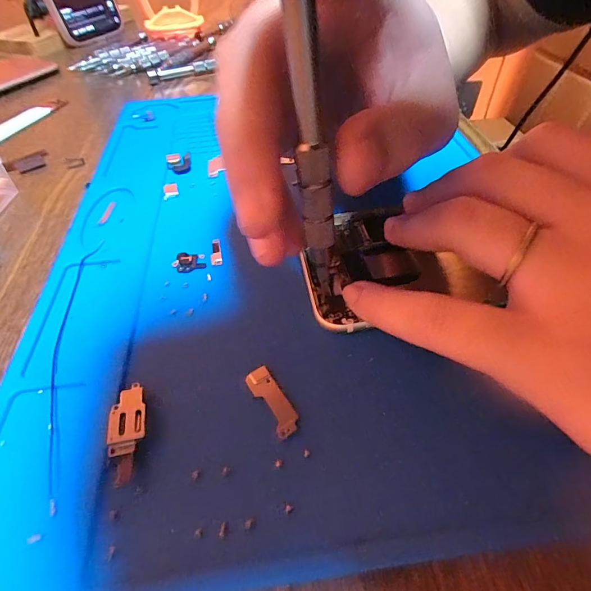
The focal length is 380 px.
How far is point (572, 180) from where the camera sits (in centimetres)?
11.5

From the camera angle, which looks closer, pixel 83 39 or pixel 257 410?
pixel 257 410

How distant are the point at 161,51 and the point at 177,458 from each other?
40.0 cm

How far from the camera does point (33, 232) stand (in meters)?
0.20

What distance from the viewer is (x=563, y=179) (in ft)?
0.38

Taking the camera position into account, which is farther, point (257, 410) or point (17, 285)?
point (17, 285)

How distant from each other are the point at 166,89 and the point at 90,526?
0.35 metres

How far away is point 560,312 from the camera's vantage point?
0.316 feet

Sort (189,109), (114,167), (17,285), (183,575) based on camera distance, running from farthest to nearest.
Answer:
(189,109)
(114,167)
(17,285)
(183,575)

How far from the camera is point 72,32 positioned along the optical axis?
42.5 centimetres

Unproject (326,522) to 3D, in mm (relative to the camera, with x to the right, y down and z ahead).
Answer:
(8, 60, 100)

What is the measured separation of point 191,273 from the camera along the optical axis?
0.17 m

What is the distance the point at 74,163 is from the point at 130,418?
0.20 m

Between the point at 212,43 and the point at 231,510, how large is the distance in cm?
44.8

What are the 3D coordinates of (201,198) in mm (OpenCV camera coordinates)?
(-52, -54, 209)

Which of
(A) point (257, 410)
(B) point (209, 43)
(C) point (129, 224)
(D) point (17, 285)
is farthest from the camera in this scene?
(B) point (209, 43)

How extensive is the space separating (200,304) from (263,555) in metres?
0.09

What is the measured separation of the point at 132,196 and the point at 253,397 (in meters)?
0.15

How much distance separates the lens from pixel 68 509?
0.341 ft

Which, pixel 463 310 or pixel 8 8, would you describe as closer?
pixel 463 310

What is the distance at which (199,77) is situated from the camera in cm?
34.8

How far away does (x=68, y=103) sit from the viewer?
0.32m

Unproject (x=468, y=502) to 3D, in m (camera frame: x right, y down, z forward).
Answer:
(0.046, 0.055, 0.101)
